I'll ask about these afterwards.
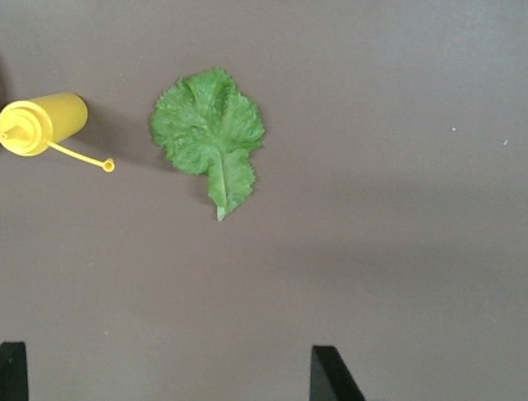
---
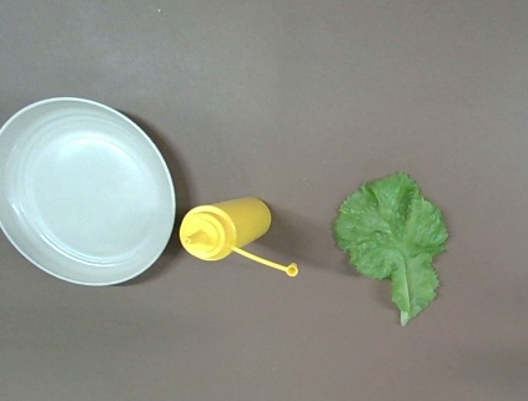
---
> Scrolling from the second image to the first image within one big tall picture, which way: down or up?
down
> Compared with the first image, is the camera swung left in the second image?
yes
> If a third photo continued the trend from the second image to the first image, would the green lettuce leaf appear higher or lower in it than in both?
higher
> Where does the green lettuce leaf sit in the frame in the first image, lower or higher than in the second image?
higher
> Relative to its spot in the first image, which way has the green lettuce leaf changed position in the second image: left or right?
right
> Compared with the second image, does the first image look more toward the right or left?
right
